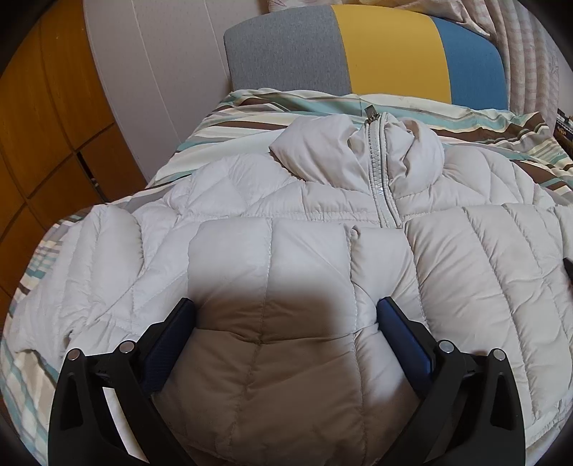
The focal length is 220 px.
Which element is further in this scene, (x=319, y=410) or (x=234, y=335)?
(x=234, y=335)

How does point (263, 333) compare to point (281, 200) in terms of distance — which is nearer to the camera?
point (263, 333)

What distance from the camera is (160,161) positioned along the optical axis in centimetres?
118.2

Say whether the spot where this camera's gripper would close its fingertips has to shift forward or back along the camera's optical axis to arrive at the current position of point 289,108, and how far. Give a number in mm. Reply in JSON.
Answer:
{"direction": "forward", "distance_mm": 413}

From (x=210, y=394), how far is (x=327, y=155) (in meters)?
0.154

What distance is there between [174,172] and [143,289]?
271mm

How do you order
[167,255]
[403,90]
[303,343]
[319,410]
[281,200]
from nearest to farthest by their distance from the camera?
[319,410] < [303,343] < [167,255] < [281,200] < [403,90]

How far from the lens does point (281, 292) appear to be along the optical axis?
0.307ft

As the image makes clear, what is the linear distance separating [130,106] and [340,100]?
3.963 ft

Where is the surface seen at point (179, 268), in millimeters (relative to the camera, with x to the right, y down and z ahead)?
(-61, 17, 115)

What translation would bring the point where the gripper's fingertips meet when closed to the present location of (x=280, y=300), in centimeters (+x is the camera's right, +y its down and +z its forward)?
(-0.3, -0.9, -3.8)

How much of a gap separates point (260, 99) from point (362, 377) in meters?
0.662

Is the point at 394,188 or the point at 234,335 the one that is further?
the point at 394,188

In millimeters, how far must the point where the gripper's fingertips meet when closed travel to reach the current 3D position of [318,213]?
54

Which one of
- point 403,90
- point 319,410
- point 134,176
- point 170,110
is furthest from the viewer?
point 134,176

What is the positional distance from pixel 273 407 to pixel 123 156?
155.7 centimetres

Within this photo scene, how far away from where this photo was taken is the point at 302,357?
80 millimetres

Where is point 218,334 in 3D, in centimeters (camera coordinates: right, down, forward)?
(-3.0, 4.3, 9.0)

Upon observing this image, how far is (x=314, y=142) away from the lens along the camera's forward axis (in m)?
0.153

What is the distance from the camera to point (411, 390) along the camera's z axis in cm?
5.9

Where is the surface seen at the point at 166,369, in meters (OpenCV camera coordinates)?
(-0.048, 0.052, 0.067)

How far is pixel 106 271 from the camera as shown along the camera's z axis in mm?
109

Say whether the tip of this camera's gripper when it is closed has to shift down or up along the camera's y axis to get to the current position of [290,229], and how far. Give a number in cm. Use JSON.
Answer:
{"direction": "up", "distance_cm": 4.0}

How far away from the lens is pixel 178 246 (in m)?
0.126

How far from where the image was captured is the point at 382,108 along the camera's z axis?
511 mm

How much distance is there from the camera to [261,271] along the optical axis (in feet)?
0.321

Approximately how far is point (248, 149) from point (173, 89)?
998 mm
